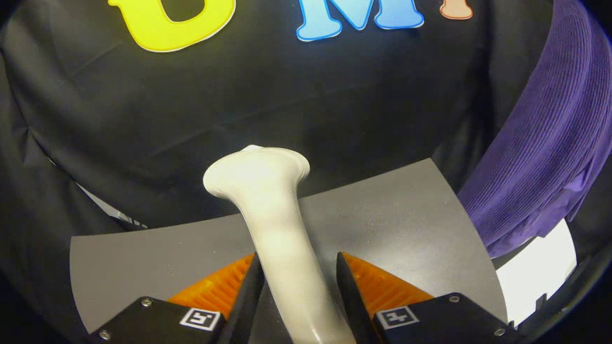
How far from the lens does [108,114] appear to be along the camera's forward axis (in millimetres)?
422

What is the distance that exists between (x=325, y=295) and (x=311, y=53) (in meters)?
0.60

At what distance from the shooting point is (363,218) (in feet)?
0.65

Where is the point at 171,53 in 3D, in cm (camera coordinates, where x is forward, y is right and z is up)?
(40.5, -31.4, 31.3)

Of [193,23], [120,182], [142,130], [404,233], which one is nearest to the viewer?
[404,233]

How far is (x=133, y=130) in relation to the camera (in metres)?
0.50

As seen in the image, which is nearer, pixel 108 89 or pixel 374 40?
pixel 108 89

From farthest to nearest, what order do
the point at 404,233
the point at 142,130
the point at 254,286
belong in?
the point at 142,130 > the point at 404,233 > the point at 254,286

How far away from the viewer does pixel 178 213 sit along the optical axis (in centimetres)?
79.5

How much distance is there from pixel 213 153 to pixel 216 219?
51.3cm

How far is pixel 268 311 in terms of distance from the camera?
6.04 inches

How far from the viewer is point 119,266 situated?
0.18m

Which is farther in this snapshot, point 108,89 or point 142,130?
point 142,130

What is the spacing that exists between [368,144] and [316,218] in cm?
67.8

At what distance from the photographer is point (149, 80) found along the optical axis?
425mm

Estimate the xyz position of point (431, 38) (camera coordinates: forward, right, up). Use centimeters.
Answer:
(53.3, 40.4, 47.5)

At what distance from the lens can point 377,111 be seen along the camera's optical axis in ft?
2.34

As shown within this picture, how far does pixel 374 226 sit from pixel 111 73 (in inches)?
25.05

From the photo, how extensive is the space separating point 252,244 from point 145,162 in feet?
1.96

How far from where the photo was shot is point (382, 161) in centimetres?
91.6

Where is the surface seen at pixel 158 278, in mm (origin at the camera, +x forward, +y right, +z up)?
(173, -146, -126)

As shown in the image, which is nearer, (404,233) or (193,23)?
(404,233)

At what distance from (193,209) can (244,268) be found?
79.4cm
